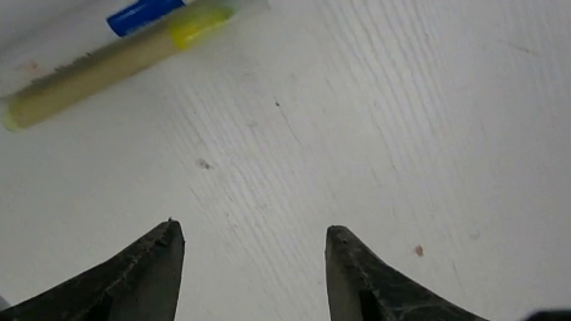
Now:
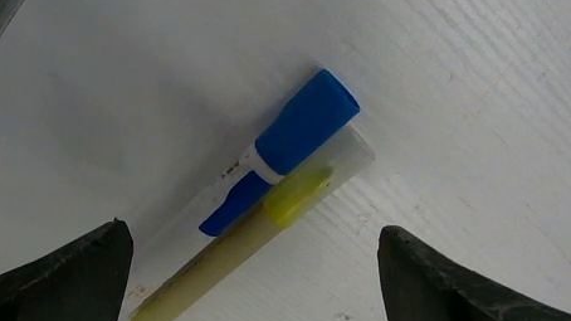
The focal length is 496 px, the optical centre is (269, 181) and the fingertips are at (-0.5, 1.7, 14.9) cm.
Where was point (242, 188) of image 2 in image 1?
out of view
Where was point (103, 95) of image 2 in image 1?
out of view
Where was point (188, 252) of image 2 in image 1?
[89, 43]
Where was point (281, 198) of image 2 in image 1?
[186, 21]
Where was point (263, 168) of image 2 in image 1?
out of view
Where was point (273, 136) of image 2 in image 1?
out of view
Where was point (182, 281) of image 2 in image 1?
[77, 74]
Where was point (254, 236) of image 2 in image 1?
[153, 49]
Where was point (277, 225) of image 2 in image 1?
[176, 46]
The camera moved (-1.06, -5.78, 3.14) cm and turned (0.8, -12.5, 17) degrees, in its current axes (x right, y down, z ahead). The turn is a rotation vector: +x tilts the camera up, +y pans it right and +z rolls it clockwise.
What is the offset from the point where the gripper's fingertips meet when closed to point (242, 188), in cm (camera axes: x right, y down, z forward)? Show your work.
Match in image 1: out of view, so can't triangulate
Depth by eye: about 15.3 cm
Right of the camera = (x - centre x) * depth / focal length = (242 - 269) * 15.3 / 496 = -0.8 cm
Down from the camera = (y - centre y) * depth / focal length = (188 - 181) * 15.3 / 496 = 0.2 cm
Offset = (right, down, depth) - fingertips = (-0.8, 0.2, 15.3) - (-0.5, 1.7, 14.9) = (-0.3, -1.5, 0.4) cm
Would closing now pinch that exact spot? maybe
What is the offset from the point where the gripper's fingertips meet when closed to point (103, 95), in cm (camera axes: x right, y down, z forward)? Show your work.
Match in image 1: out of view, so can't triangulate
Depth by eye: about 15.5 cm
Right of the camera = (x - centre x) * depth / focal length = (103 - 269) * 15.5 / 496 = -5.2 cm
Down from the camera = (y - centre y) * depth / focal length = (95 - 181) * 15.5 / 496 = -2.7 cm
Offset = (right, down, depth) - fingertips = (-5.2, -2.7, 15.5) - (-0.5, 1.7, 14.9) = (-4.7, -4.4, 0.6) cm
Would closing now pinch that exact spot? no
